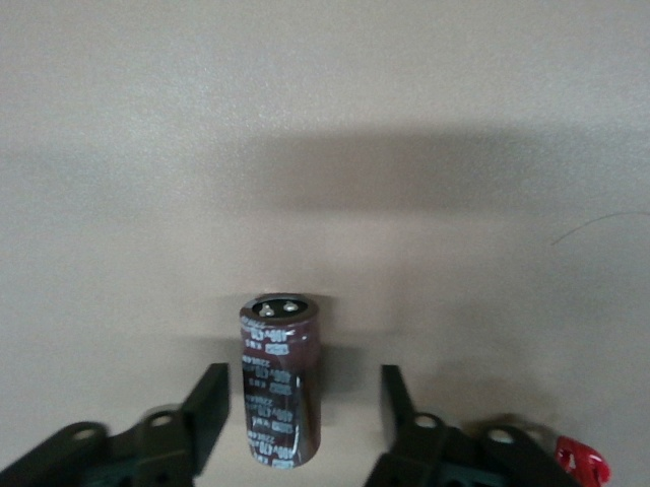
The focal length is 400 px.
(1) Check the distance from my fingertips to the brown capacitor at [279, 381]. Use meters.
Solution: around 0.027 m
